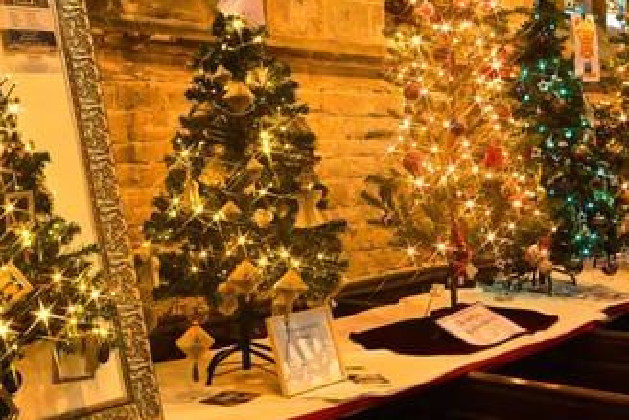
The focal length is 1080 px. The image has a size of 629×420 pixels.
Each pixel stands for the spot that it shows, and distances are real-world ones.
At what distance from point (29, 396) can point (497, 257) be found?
9.23 ft

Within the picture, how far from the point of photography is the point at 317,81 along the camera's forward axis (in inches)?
211

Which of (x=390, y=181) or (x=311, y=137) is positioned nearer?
(x=311, y=137)

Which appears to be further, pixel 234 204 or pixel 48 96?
pixel 234 204

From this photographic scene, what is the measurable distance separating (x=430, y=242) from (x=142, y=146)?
127cm

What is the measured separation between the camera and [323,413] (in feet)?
10.4

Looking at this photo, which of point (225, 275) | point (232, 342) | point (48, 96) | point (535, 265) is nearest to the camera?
point (48, 96)

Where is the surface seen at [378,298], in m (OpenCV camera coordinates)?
(0.33, 0.45, 5.56)

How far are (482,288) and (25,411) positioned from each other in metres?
3.33

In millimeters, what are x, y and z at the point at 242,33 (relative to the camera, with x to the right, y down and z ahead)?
(-234, -574, 3506)

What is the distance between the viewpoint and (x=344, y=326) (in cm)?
456

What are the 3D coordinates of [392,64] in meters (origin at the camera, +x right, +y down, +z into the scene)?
(0.39, -0.73, 5.38)

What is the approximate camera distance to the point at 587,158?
17.9 feet

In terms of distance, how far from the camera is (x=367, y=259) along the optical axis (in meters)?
5.67

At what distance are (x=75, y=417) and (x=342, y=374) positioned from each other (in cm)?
105

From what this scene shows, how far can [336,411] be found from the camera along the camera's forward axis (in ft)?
10.5

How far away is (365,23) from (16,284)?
3396 millimetres

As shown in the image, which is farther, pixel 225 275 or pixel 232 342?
pixel 232 342

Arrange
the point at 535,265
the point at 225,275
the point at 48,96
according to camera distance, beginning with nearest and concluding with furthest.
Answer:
the point at 48,96, the point at 225,275, the point at 535,265

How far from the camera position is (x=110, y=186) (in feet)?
9.67

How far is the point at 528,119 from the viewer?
5361 mm

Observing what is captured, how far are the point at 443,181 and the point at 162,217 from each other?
5.07ft

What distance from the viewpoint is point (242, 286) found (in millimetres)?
3421
